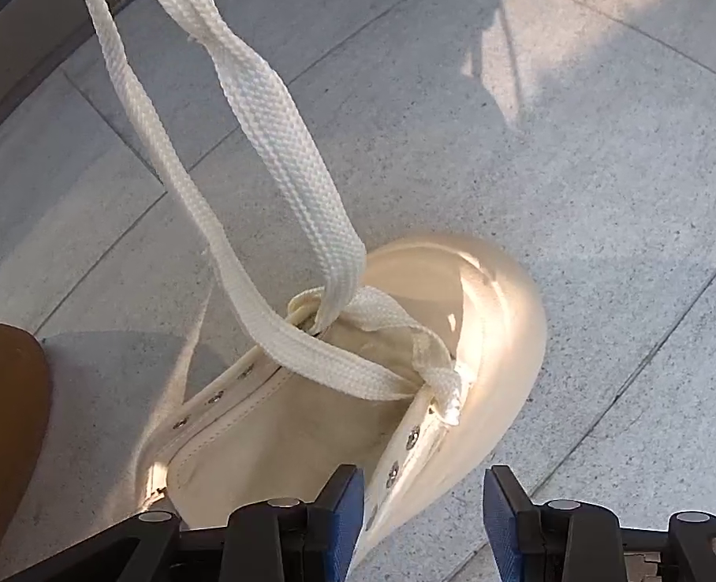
Q1. the depth at the point at [665, 331]? Use inches. No need to be exact.
A1. around 10 inches

Q2. How far is the point at [270, 233] from me, looking through this camera? Use inches. No need to be exact.
A2. around 14 inches

Q3. Quick one: the point at [526, 348] nearer the lens than the point at [374, 140]? Yes or no?
A3. yes

Q4. camera distance: the point at [279, 425] less than the point at [137, 59]? Yes or no?
A4. yes

Q5. Determine the distance from the point at [323, 575] to the point at [137, 59]. Use inches. No need to be exact.
A5. around 20 inches

Q6. What distance separates the point at [323, 575] from the camera? Use inches. No need to be exact.
A6. around 3 inches

